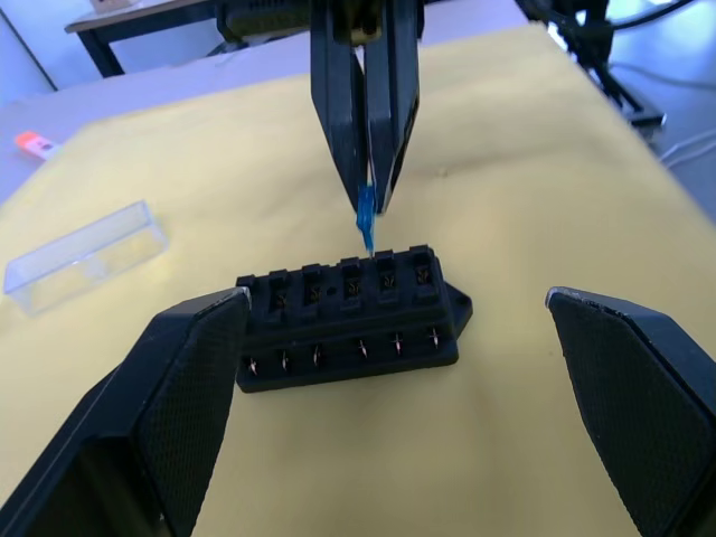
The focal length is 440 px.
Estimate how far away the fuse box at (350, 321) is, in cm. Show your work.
True size: about 4.7 cm
Opposite edges: (342, 259), (359, 377)
Apparent size = sqrt((359 - 342)^2 + (377 - 259)^2) = 119 px
Depth = focal length * true size / apparent size = 440 * 4.7 / 119 = 17.4 cm
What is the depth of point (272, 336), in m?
0.166
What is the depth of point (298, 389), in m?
0.180
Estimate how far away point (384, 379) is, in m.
0.175
